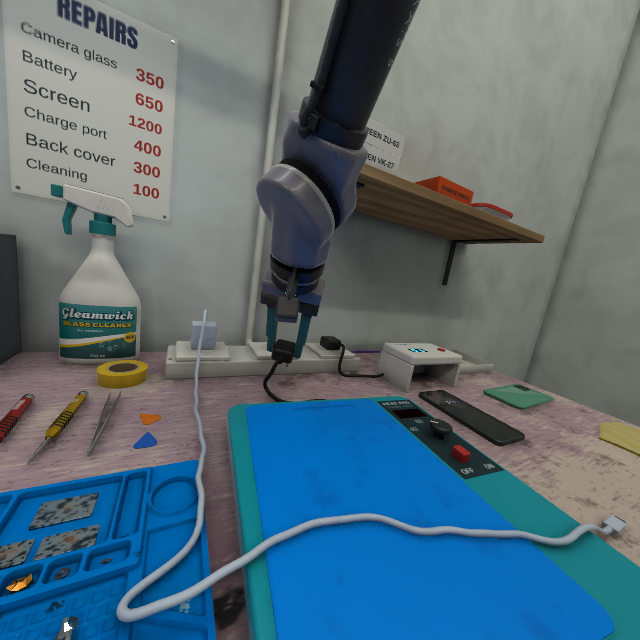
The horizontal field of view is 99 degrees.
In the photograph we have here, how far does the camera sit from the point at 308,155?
245mm

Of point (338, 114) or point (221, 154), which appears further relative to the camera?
point (221, 154)

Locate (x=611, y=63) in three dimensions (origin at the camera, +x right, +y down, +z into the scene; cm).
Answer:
(109.7, -96.5, 101.4)

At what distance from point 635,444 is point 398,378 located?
0.392 metres

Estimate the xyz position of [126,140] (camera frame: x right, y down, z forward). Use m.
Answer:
(-0.326, -0.302, 0.454)

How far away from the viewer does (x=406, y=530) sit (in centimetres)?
20.4

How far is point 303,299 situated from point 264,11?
56.9 centimetres

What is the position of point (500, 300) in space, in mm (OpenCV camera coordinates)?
(701, -76, 1047)

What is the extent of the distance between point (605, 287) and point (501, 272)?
444 mm

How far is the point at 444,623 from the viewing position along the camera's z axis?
0.153 m

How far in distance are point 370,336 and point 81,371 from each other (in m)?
0.641

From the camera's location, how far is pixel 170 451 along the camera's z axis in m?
0.279

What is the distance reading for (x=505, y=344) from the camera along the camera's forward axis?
1136 mm

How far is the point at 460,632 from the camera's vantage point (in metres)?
0.150

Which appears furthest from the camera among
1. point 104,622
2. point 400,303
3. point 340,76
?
point 400,303

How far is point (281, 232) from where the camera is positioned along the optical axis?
0.290m

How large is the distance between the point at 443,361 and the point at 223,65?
0.699 m

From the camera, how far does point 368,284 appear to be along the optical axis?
2.455ft

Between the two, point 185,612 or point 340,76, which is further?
point 340,76

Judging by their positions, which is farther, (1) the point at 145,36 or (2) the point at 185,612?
(1) the point at 145,36

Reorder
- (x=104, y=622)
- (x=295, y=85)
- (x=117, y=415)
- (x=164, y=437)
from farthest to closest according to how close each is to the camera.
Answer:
(x=295, y=85) > (x=117, y=415) > (x=164, y=437) > (x=104, y=622)

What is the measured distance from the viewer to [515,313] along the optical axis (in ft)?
3.660

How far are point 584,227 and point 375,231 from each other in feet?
3.419
